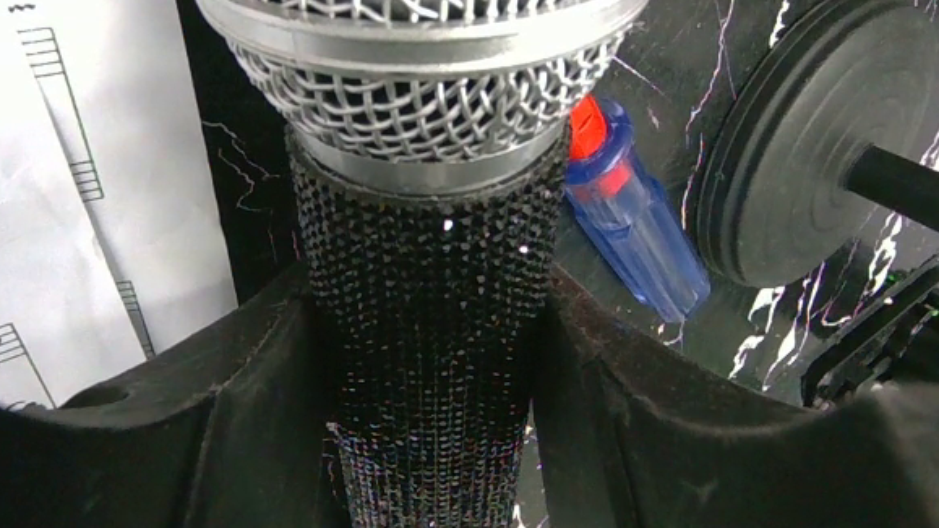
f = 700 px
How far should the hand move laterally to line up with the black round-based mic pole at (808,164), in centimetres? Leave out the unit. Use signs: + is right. 12.0
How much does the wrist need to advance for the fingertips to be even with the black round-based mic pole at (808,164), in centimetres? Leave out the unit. 6.4
